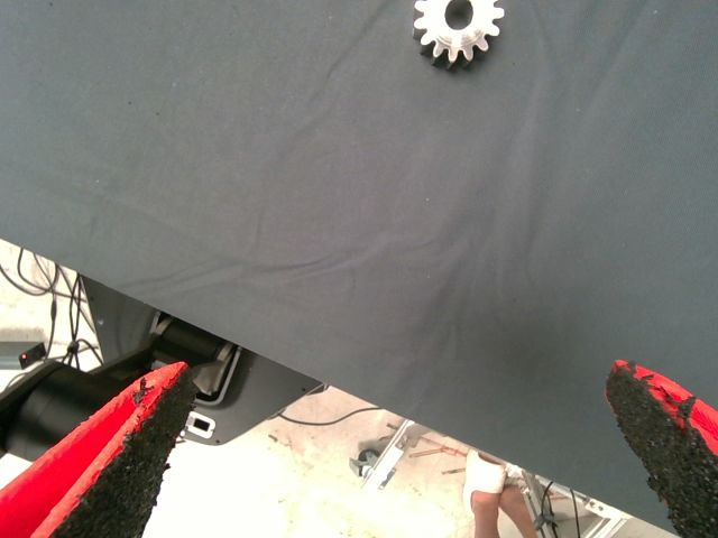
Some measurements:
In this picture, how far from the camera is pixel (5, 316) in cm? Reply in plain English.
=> Looks like 122 centimetres.
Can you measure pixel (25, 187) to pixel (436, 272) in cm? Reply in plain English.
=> Approximately 31 centimetres.
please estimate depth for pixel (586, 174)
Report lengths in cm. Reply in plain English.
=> Estimated at 30 centimetres.
